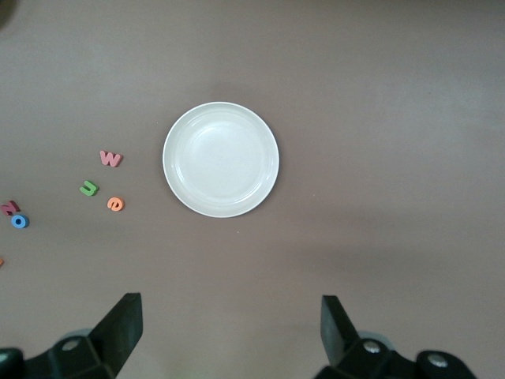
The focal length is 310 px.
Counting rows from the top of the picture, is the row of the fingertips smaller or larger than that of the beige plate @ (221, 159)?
larger

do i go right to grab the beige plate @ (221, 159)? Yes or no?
no

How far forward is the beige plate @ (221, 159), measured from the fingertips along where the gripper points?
about 38.9 cm

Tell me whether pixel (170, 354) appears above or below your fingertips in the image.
below

